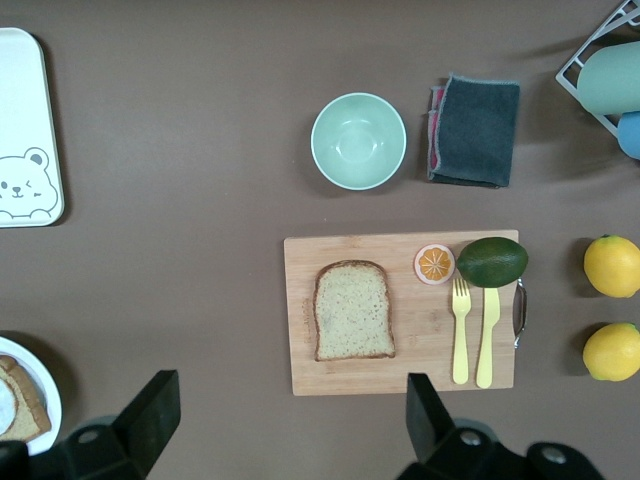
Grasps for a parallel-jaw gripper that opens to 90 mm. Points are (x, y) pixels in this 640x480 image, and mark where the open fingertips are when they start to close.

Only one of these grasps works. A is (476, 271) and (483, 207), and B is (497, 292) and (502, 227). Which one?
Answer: B

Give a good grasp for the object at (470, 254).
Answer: [[488, 290], [489, 229]]

